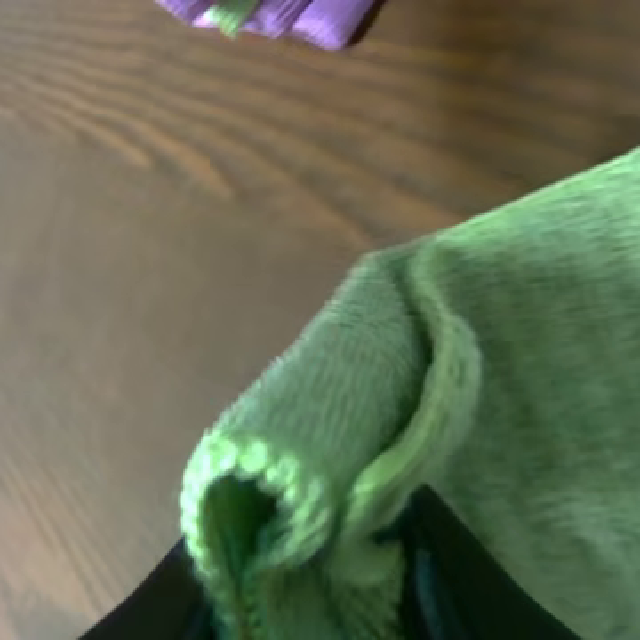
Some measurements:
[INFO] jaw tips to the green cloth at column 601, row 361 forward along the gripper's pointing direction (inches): 1.6
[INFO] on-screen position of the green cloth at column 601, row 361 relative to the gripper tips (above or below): above
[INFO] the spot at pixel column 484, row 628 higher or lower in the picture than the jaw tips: lower
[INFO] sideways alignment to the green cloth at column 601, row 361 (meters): 0.063 right
